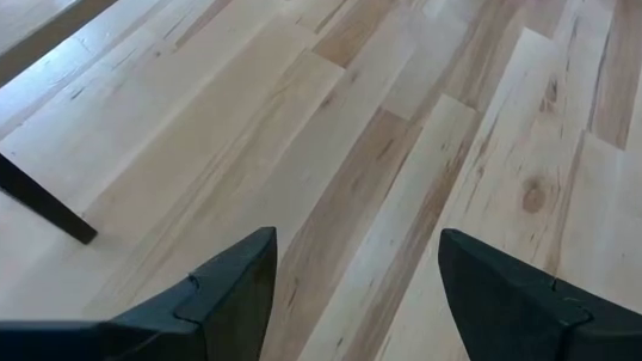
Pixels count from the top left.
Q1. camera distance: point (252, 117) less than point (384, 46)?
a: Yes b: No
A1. a

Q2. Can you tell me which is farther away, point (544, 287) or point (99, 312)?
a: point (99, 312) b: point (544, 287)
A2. a

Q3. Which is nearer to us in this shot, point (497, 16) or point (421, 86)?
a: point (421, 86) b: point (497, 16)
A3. a

